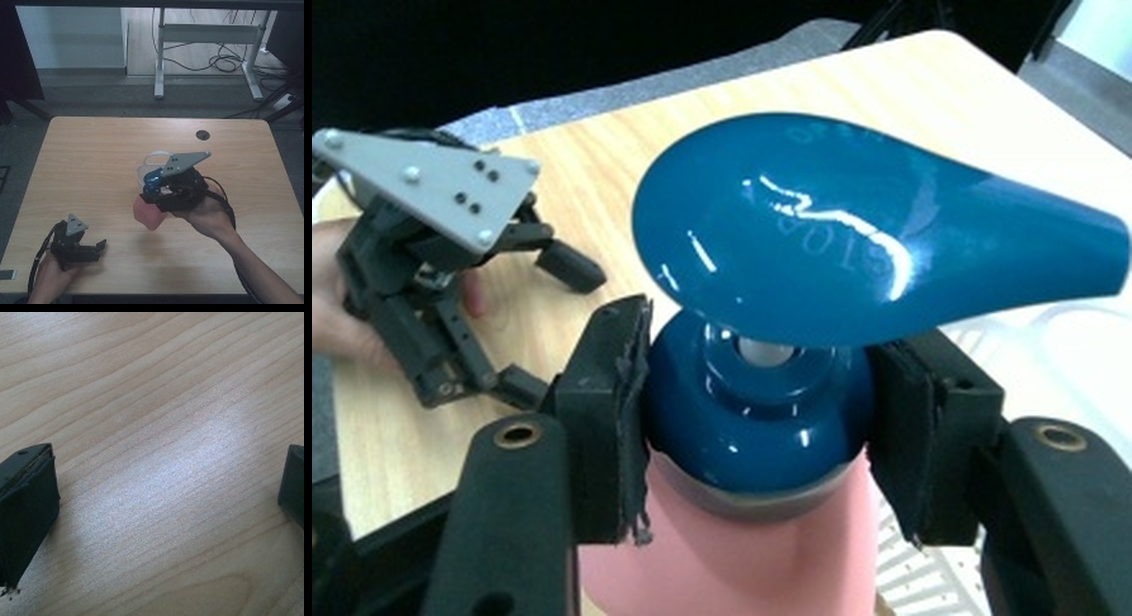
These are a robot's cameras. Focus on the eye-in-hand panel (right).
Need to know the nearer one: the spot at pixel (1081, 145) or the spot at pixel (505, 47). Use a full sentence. The spot at pixel (1081, 145) and the spot at pixel (505, 47) differ in depth, and the closer of them is the spot at pixel (1081, 145).
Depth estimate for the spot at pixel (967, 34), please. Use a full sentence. The distance from the camera to the spot at pixel (967, 34) is 1361 millimetres.
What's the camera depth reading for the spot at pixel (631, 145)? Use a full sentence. The range from the camera to the spot at pixel (631, 145) is 450 millimetres.
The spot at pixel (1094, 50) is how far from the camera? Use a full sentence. The estimated depth of the spot at pixel (1094, 50) from the camera is 1617 millimetres.
